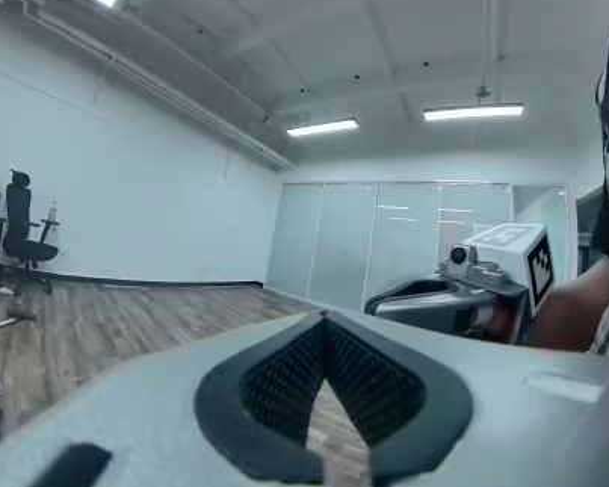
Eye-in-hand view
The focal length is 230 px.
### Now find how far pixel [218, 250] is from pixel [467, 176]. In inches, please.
178.5 in

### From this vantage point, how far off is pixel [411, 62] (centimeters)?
238.5 cm

